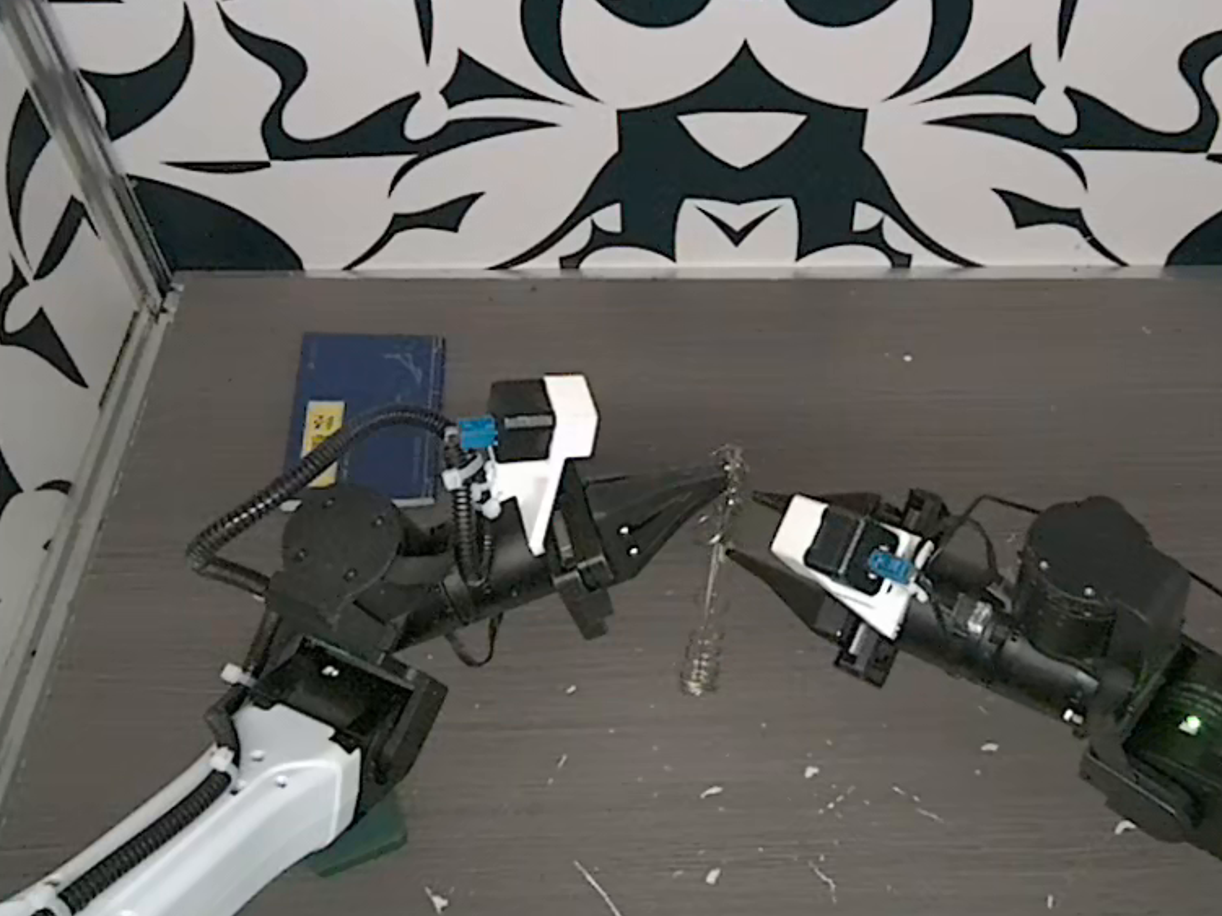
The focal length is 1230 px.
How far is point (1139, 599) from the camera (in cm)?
52.2
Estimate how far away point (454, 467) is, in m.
0.582
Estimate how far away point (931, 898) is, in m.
0.858
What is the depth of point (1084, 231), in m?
1.242
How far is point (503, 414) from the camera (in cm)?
56.5
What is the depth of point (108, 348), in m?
1.232
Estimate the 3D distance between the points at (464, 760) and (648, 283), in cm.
51.6
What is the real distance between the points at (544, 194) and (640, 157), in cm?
10.4
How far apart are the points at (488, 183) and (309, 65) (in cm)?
19.3
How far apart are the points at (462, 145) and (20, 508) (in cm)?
49.7
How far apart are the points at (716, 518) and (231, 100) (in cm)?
70.2
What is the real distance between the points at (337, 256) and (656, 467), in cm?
73.0
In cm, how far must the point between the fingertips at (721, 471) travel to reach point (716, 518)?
2.6
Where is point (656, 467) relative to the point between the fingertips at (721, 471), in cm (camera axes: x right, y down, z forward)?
-3.5, -0.2, -1.4
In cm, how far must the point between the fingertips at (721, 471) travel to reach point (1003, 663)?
17.4
